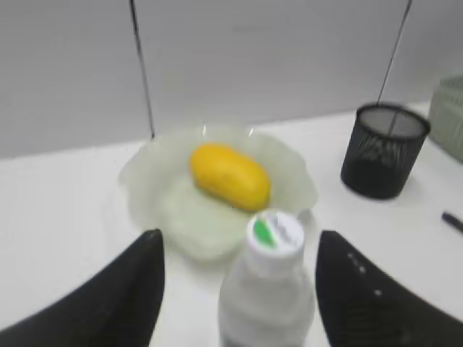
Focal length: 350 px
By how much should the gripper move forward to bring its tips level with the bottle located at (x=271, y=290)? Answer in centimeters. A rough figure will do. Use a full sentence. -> The remaining forward travel before the fingers are even with the bottle located at (x=271, y=290) is 5 cm.
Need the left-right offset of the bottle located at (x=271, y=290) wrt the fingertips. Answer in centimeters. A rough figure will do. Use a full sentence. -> The left/right displacement of the bottle located at (x=271, y=290) relative to the tool tip is 2 cm to the right.
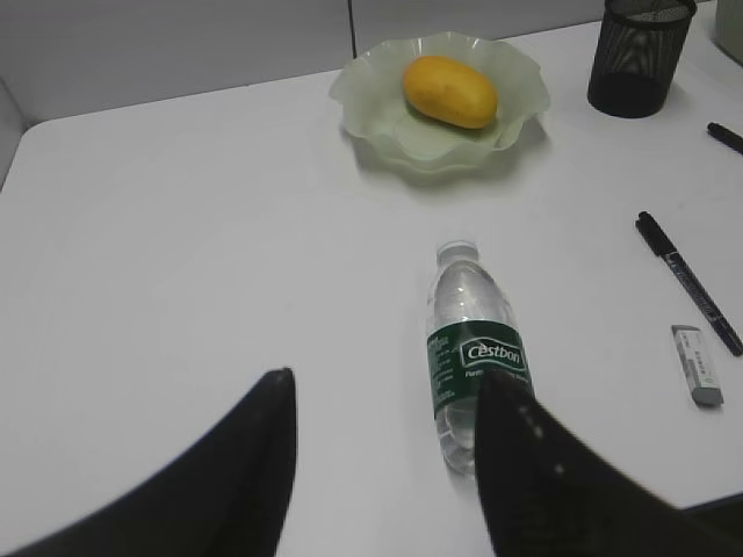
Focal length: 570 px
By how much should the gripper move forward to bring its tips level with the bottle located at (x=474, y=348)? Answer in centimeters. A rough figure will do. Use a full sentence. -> The remaining forward travel before the fingers are even with the bottle located at (x=474, y=348) is 20 cm.
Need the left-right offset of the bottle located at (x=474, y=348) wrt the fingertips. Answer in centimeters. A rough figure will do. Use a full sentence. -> The left/right displacement of the bottle located at (x=474, y=348) relative to the tool tip is 6 cm to the right.
